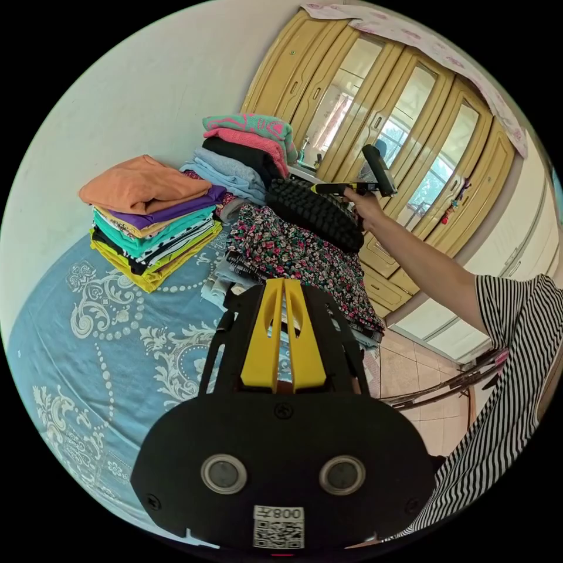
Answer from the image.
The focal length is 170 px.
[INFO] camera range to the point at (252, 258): 34.8 centimetres
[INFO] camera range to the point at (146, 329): 35.2 centimetres
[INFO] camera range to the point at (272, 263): 37.1 centimetres
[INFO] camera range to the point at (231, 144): 62.2 centimetres
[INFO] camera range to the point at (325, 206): 59.7 centimetres
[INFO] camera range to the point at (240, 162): 66.2 centimetres
